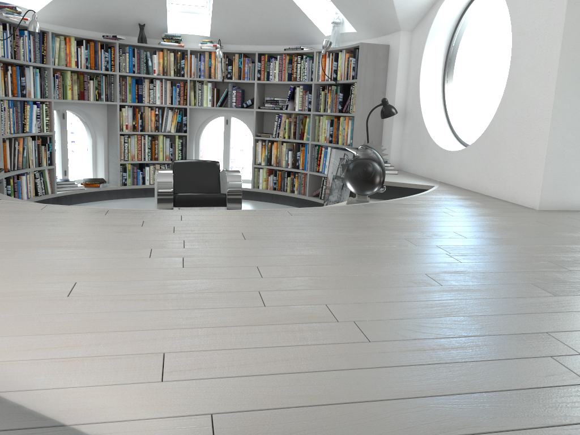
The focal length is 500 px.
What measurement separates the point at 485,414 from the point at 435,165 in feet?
13.2

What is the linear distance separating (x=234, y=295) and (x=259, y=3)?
5.52 metres

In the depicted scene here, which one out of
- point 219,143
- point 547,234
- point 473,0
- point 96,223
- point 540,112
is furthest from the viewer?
point 219,143

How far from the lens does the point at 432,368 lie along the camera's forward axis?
1191mm

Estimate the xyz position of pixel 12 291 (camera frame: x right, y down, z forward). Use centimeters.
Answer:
(-85, 27, 153)

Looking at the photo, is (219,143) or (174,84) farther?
(219,143)

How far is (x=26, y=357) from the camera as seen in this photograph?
3.78 ft

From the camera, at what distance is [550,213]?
3.33m

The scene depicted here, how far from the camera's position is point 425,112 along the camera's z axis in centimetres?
510

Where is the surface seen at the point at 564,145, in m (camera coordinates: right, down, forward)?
(1.85, -0.38, 3.38)

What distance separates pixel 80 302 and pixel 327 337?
74 cm

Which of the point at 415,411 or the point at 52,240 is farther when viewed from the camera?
the point at 52,240

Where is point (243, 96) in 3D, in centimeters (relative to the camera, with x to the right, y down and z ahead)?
(-66, -149, 708)

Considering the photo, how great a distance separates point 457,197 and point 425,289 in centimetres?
223

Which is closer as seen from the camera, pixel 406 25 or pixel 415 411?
pixel 415 411

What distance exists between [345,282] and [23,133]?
4894 mm

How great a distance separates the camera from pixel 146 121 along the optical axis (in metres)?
6.81

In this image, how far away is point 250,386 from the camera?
3.53 feet

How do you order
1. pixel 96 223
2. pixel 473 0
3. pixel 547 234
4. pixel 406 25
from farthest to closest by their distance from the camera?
pixel 406 25, pixel 473 0, pixel 547 234, pixel 96 223

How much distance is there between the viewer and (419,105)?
16.9 ft

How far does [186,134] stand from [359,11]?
9.55 ft

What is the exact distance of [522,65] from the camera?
3.60 meters

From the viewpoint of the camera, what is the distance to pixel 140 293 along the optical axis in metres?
1.57
